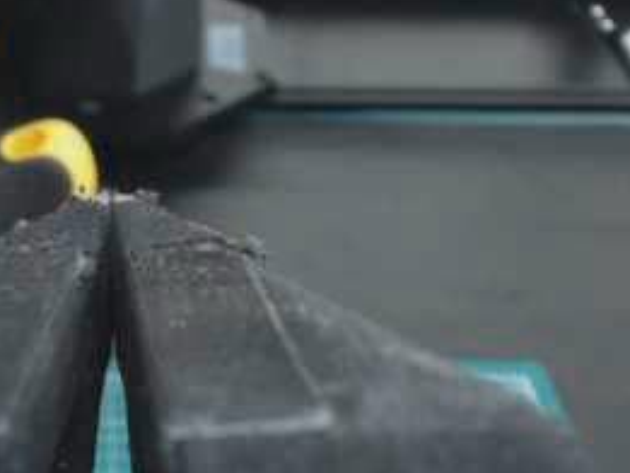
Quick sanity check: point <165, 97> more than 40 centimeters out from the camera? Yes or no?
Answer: Yes.
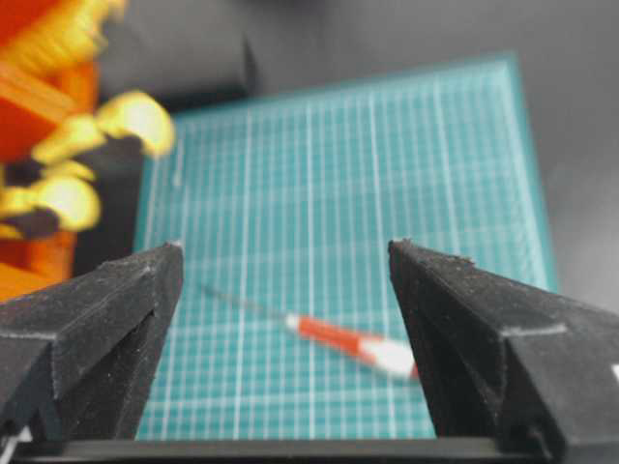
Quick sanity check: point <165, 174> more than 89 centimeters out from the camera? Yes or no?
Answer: No.
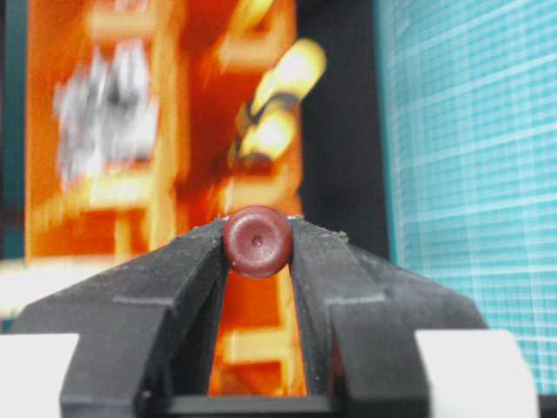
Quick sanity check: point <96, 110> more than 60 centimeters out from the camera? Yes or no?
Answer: No.
